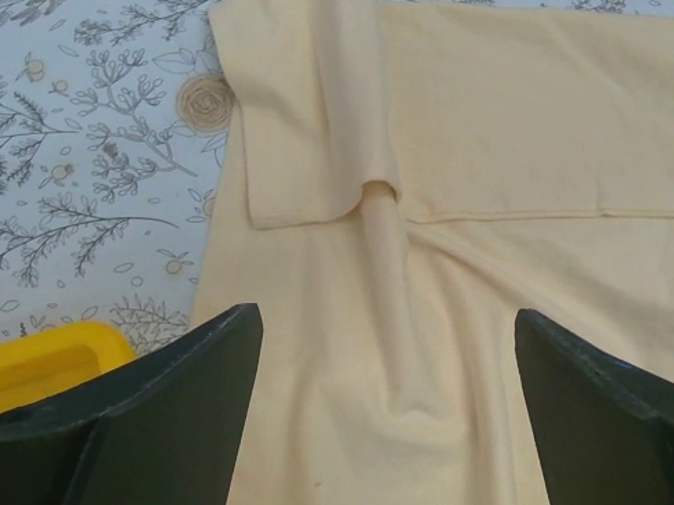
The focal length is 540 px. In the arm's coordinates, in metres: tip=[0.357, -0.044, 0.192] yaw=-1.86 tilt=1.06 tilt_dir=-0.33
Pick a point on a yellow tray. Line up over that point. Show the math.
Yellow tray: pixel (11, 374)
Going straight down, the gripper lands at: (366, 337)
Gap right in the picture: about -0.177 m
Gap up in the picture: about -0.021 m
Picture right, in the arm's axes = (cos(yaw), sin(yaw)) = (cos(-1.86), sin(-1.86)) = (-0.285, -0.958)
Picture up, in the arm's axes = (-sin(yaw), cos(yaw)) = (0.958, -0.285)
Move = gap right * picture right + gap up * picture up = -0.177 * (-0.285, -0.958) + (-0.021) * (0.958, -0.285) = (0.030, 0.176) m
Goal = tip + move = (0.357, -0.044) + (0.030, 0.176) = (0.387, 0.132) m
Distance to move = sqrt(0.030^2 + 0.176^2) = 0.179 m
Lined up already (within 0.02 m)? 0.179 >= 0.02, so no
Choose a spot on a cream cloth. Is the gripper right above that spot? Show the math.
Cream cloth: pixel (443, 169)
Going straight down, the gripper lands at: (366, 337)
Gap right in the picture: about 0.047 m
Gap up in the picture: about 0.103 m
Picture right, in the arm's axes = (cos(yaw), sin(yaw)) = (cos(-1.86), sin(-1.86)) = (-0.285, -0.958)
Picture up, in the arm's axes = (-sin(yaw), cos(yaw)) = (0.958, -0.285)
Move = gap right * picture right + gap up * picture up = 0.047 * (-0.285, -0.958) + 0.103 * (0.958, -0.285) = (0.085, -0.074) m
Goal = tip + move = (0.357, -0.044) + (0.085, -0.074) = (0.442, -0.118) m
Distance to move = sqrt(0.085^2 + (-0.074)^2) = 0.113 m
Lined up (within 0.02 m)? 0.113 >= 0.02, so no
